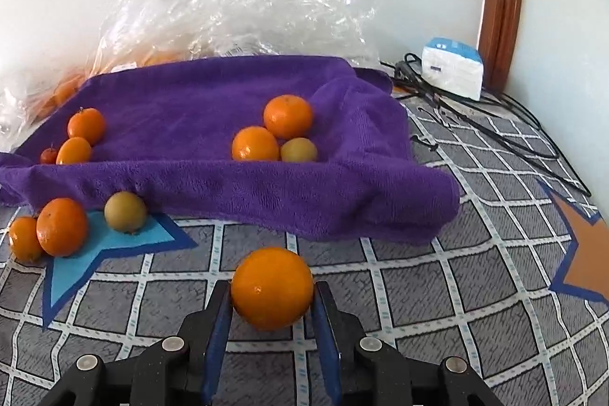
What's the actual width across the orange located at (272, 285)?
3.2 cm

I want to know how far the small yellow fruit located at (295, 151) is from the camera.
18.2 cm

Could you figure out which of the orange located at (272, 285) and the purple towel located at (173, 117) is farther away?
The purple towel

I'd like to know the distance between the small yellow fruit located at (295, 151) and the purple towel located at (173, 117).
15.0 cm

